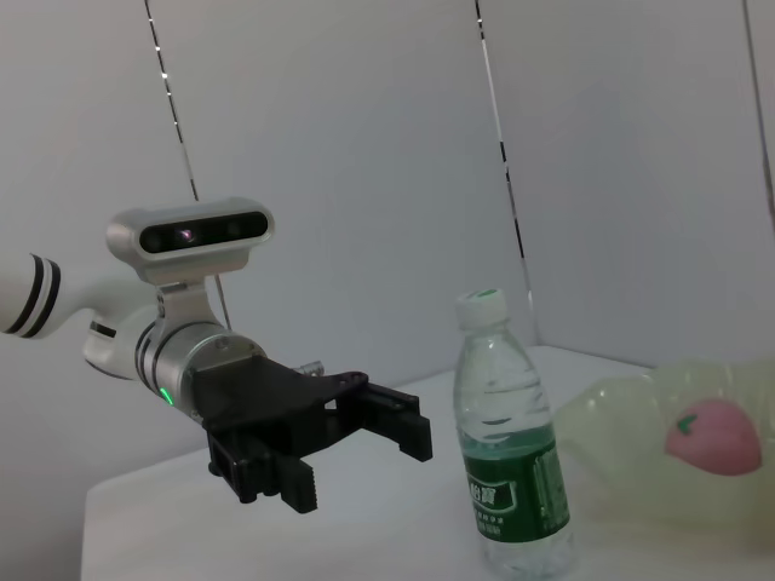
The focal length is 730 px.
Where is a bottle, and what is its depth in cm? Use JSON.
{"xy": [515, 460], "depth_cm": 43.6}
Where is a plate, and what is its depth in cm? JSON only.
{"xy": [612, 424], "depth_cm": 57.6}
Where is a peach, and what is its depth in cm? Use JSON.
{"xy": [715, 439], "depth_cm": 50.8}
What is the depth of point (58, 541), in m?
0.815
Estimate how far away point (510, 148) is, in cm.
93.3
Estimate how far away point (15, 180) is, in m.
0.765
